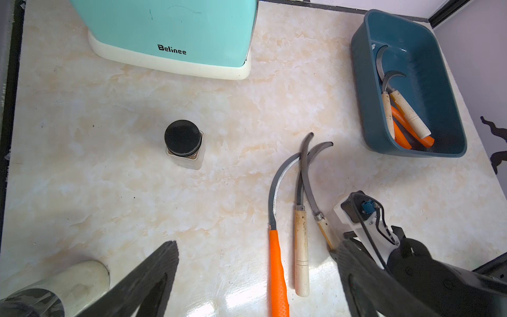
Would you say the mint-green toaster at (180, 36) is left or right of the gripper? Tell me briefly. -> Left for the mint-green toaster at (180, 36).
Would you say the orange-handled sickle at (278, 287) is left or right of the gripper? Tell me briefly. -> Right for the orange-handled sickle at (278, 287).
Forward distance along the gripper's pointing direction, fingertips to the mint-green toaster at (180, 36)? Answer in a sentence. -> I'd say 250 millimeters.
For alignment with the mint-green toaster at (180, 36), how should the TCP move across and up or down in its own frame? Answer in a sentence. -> Shift 113 millimeters left and 112 millimeters up.
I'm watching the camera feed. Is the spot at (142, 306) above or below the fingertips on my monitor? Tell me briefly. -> In the photo, the spot at (142, 306) is below the fingertips.
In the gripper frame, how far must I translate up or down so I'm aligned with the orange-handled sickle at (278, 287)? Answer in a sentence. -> Shift 225 millimeters down to line up.
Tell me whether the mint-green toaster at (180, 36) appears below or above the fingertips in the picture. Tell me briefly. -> The mint-green toaster at (180, 36) appears above the fingertips in the picture.
